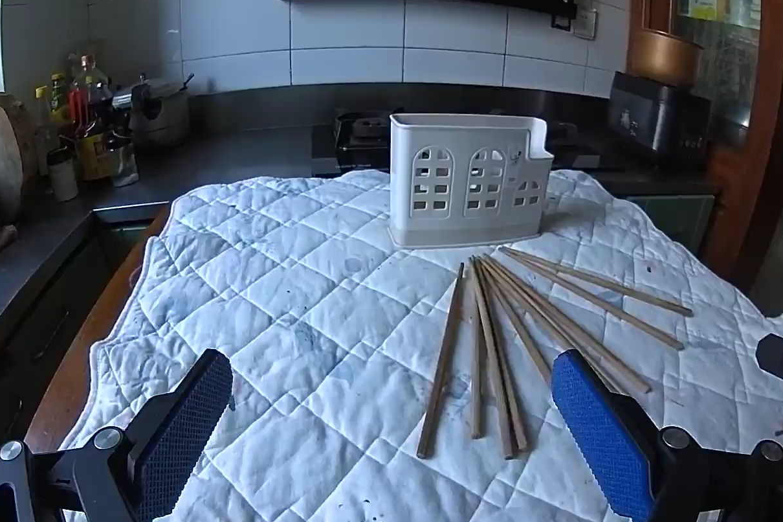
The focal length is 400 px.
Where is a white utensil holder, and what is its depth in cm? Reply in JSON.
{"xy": [468, 177], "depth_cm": 42.5}
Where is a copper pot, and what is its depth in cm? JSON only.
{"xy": [662, 57], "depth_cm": 81.2}
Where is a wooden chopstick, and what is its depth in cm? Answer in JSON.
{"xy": [424, 445], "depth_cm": 23.0}
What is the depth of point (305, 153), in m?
0.863
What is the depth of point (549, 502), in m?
0.190
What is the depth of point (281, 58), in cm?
102.6
